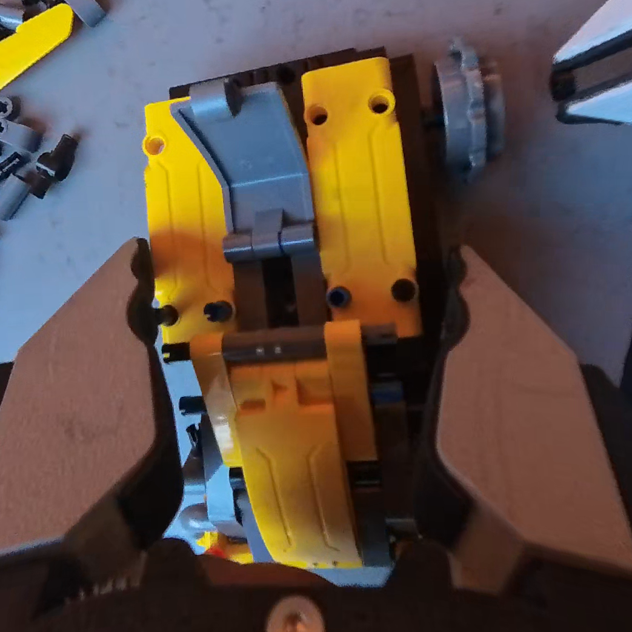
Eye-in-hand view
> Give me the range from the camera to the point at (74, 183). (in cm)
16.7 cm from the camera.
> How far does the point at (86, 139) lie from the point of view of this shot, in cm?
Depth: 16.6 cm.
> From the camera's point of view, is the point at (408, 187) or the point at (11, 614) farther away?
The point at (408, 187) is farther.
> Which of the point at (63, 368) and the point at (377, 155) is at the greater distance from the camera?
Farther: the point at (377, 155)
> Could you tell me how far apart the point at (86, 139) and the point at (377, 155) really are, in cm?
They're about 10.8 cm apart.
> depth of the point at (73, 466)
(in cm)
The depth is 7.1 cm.
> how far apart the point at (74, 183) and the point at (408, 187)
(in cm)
Roughly 11.8 cm.
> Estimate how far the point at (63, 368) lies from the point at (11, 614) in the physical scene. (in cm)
Around 4.0 cm.
